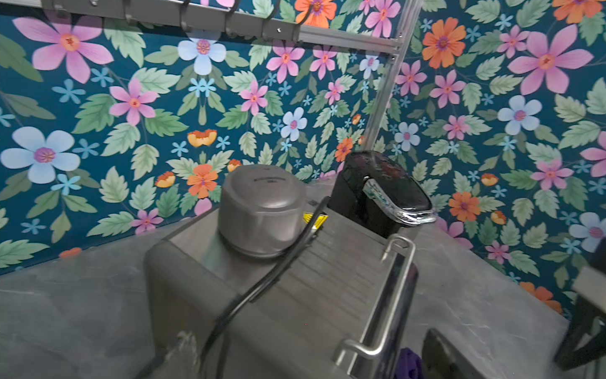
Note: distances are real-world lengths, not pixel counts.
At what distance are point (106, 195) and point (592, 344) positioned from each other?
0.711 m

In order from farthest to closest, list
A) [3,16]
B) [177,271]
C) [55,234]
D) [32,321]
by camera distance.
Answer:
[55,234], [32,321], [3,16], [177,271]

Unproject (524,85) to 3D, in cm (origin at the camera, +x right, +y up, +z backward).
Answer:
(54.3, 23.8, -65.6)

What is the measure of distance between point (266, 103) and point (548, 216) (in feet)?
2.433

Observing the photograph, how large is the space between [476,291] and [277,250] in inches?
25.07

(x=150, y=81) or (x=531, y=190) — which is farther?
(x=531, y=190)

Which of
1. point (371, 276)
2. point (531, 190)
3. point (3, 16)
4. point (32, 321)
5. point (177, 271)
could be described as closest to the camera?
point (177, 271)

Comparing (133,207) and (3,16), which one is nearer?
(3,16)

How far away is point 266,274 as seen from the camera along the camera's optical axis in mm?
228

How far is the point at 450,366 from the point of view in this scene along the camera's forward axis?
76 millimetres

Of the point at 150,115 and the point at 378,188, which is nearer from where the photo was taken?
the point at 378,188

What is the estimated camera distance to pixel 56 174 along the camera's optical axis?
1.539 feet

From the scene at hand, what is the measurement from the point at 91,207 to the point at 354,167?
48.1 centimetres

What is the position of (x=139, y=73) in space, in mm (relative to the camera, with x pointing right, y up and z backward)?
(-270, 180, -474)

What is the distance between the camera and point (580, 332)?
27.4cm

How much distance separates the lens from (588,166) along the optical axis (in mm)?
597

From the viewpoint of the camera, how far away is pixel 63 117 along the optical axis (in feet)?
1.450

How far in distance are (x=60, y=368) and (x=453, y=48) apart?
1024mm

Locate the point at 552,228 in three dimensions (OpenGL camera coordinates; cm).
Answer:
(62.1, -9.0, -66.9)

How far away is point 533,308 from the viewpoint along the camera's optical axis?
65.0cm

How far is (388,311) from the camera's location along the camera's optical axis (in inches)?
8.79

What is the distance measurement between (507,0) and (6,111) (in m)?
0.992

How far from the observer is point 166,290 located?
226 mm
